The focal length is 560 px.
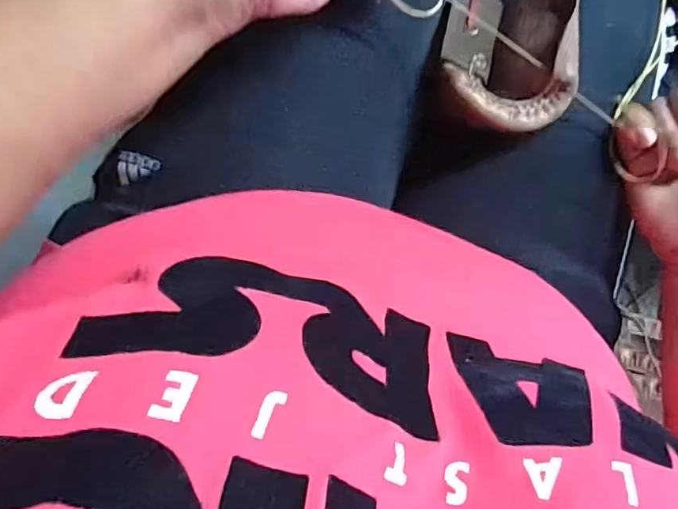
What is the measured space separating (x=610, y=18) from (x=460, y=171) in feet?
0.416

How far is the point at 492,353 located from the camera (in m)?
0.209

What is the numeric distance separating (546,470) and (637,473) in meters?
0.029

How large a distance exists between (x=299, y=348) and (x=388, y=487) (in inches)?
1.75

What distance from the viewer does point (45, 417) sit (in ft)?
0.446

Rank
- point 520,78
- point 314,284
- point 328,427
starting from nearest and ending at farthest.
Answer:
point 328,427 < point 314,284 < point 520,78

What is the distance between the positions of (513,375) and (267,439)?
0.098 meters

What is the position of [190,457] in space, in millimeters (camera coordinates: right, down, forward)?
(-32, 45, 132)

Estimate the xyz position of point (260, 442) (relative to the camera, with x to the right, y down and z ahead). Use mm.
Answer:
(-18, 45, 141)

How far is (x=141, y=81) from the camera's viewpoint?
25.0cm

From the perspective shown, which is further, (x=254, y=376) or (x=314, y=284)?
(x=314, y=284)

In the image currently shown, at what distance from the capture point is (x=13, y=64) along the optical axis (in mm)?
211

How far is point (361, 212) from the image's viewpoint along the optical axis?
11.40 inches

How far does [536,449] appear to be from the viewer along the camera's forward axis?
167 mm

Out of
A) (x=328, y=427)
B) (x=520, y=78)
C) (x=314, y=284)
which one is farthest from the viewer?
(x=520, y=78)

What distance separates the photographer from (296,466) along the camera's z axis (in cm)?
14.0

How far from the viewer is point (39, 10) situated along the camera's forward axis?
0.694ft

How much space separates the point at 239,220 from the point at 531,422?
15.0cm

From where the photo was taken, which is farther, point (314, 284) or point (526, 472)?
point (314, 284)

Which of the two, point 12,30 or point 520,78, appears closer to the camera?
point 12,30

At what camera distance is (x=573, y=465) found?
0.162m

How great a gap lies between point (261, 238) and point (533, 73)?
0.186 meters

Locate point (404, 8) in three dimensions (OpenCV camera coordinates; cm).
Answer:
(3.6, -12.9, 28.1)
